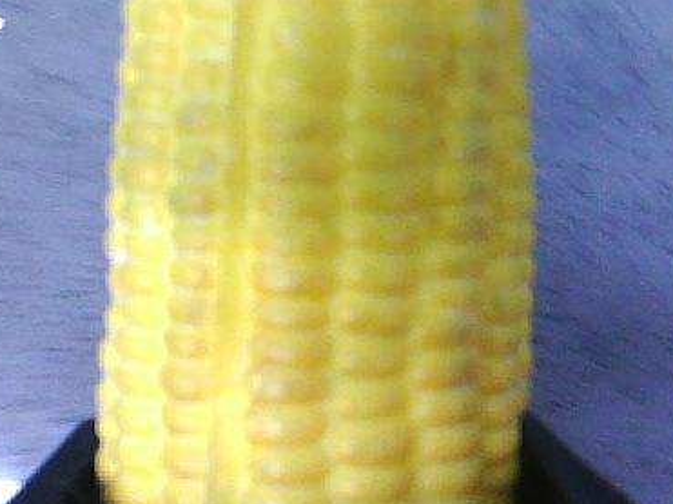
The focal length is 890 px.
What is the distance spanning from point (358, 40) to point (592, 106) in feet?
0.701

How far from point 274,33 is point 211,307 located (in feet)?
0.083

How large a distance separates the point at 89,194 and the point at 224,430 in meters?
0.197

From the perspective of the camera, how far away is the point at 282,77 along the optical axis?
0.079 metres

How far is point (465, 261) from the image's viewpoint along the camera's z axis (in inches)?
3.35

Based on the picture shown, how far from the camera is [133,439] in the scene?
0.084 m

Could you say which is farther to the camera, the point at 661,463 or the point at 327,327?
the point at 661,463

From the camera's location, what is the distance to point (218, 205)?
0.262 ft

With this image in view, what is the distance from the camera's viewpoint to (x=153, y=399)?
0.083m

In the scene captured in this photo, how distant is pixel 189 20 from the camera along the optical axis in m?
0.082

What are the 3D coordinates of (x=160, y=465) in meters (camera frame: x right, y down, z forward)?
(-0.016, 0.020, 0.082)

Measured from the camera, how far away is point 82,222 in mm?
262

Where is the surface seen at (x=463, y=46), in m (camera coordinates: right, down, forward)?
(0.012, -0.020, 0.085)

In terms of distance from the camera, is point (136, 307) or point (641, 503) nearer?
point (136, 307)

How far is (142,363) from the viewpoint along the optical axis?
0.083 m

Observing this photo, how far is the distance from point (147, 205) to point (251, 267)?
0.012 m

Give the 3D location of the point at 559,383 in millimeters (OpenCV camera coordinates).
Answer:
(66, 39, 271)

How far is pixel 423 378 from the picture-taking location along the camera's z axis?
8.2cm

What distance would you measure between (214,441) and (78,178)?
199 mm

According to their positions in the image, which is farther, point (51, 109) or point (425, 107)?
point (51, 109)

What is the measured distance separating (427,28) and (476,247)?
0.069ft
